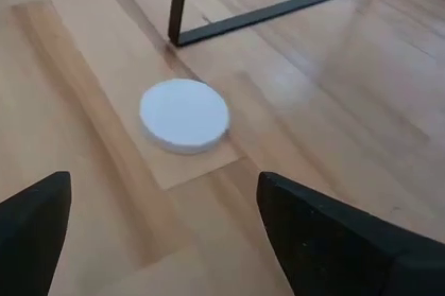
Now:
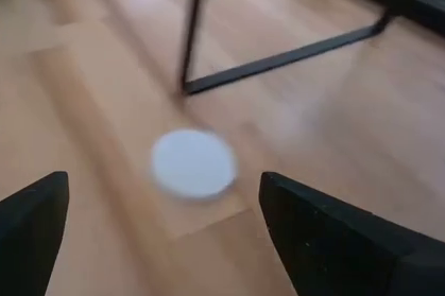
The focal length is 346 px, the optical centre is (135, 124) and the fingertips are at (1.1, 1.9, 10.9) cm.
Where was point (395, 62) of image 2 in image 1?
[395, 11]
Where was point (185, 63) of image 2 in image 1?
[178, 14]
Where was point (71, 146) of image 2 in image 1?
[56, 100]
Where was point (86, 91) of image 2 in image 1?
[73, 44]
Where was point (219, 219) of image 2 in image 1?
[212, 168]
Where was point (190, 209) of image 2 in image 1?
[182, 159]
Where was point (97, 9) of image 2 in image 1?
out of view
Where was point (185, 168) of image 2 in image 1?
[177, 119]
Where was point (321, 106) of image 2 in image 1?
[319, 56]
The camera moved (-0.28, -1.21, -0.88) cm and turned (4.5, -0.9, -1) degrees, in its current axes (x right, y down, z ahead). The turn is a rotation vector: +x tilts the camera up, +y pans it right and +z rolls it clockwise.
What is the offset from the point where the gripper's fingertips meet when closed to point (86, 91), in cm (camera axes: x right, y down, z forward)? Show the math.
Same point in image 1: (73, 44)
Lens distortion: small
Corrected for the turn = (73, 44) rotated by (-4.5, 0.9, 1) degrees = (81, 71)
Parallax in y = 71 - 91 = -20 px
Pixels from centre = 71 - 124 = -53 px
Depth = (focal length * move down - pixels from centre * move ahead) / parallax = (346 * (-1.21) - (-53) * (-0.88)) / (-20) = (-418.66 - 46.64) / (-20) = -465.3 / (-20) = 23.3 cm
Right of the camera = (x - centre x) * depth / focal length = (86 - 135) * 23.3 / 346 = -3.3 cm
Down from the camera = (y - centre y) * depth / focal length = (91 - 124) * 23.3 / 346 = -2.2 cm
Offset = (right, down, depth) - fingertips = (-3.3, -2.2, 23.3) - (1.1, 1.9, 10.9) = (-4.4, -4.1, 12.4) cm
Between the fingers? no
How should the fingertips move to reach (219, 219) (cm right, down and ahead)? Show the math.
Same point in image 1: (212, 168)
Lens distortion: small
Corrected for the turn = (212, 168) rotated by (-4.5, 0.9, 1) degrees = (218, 198)
Parallax in y = 198 - 219 = -21 px
Pixels from centre = 198 - 124 = 74 px
Depth = (focal length * move down - pixels from centre * move ahead) / parallax = (346 * (-1.21) - 74 * (-0.88)) / (-21) = (-418.66 - (-65.12)) / (-21) = -353.54 / (-21) = 16.8 cm
Right of the camera = (x - centre x) * depth / focal length = (219 - 135) * 16.8 / 346 = 4.1 cm
Down from the camera = (y - centre y) * depth / focal length = (219 - 124) * 16.8 / 346 = 4.6 cm
Offset = (right, down, depth) - fingertips = (4.1, 4.6, 16.8) - (1.1, 1.9, 10.9) = (3.0, 2.7, 5.9) cm
Between the fingers? no
